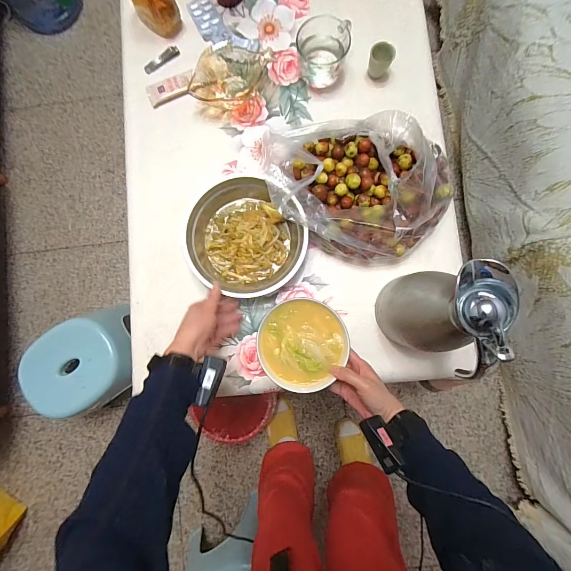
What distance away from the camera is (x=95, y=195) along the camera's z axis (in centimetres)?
110.7

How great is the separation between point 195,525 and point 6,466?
67.5 cm

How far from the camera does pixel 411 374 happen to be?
579 mm

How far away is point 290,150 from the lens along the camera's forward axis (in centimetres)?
54.9

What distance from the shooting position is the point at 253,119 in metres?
0.62

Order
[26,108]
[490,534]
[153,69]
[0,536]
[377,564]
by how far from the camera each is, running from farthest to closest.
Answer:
[26,108]
[0,536]
[153,69]
[377,564]
[490,534]

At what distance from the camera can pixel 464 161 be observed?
1.01m

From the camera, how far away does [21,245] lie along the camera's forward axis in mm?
1105

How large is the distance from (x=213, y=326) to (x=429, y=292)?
31.9 cm

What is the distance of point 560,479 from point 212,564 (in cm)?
89.2

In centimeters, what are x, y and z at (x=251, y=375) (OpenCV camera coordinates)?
(-6.7, 16.5, 60.3)

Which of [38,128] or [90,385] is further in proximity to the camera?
[38,128]

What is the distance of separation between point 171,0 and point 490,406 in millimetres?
1354

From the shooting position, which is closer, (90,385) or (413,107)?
(413,107)

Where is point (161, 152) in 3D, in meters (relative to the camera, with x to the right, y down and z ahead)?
(-0.246, -0.265, 0.613)

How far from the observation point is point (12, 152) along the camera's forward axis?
1.08 metres

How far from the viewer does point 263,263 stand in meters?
0.59

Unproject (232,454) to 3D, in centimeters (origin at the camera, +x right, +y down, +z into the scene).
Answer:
(-18.2, 55.7, 109.0)

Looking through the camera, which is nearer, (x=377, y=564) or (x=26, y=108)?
(x=377, y=564)

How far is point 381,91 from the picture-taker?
2.054 ft

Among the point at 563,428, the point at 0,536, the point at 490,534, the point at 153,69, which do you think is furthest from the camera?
the point at 0,536

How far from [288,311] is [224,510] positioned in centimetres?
88.3

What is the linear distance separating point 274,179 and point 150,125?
0.974 feet
